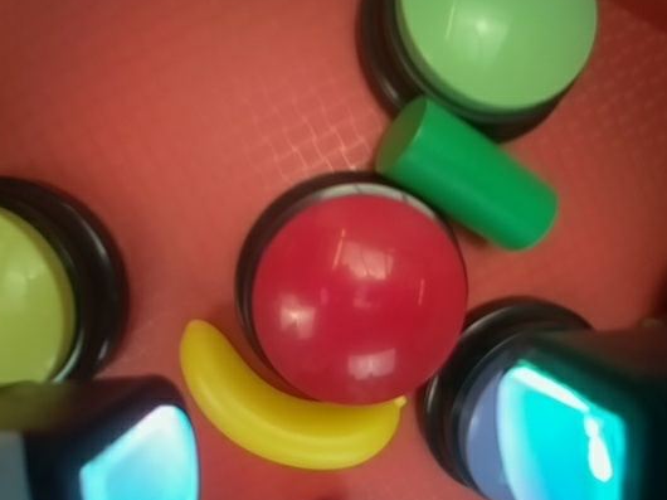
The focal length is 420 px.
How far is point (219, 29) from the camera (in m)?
0.144
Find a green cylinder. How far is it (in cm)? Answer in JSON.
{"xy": [436, 155], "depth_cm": 12.9}
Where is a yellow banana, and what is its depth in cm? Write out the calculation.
Location: (290, 430)
Edges: (183, 370), (382, 447)
Size in pixels = √((382 − 183)² + (447 − 370)²) = 213 px
Actual size ≈ 7.8 cm
Depth = focal length × actual size ÷ size in pixels = 420 × 7.8 ÷ 213 = 15.4 cm
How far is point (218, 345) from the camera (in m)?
0.146
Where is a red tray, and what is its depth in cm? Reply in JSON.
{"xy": [166, 82], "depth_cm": 14.4}
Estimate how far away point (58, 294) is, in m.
0.120
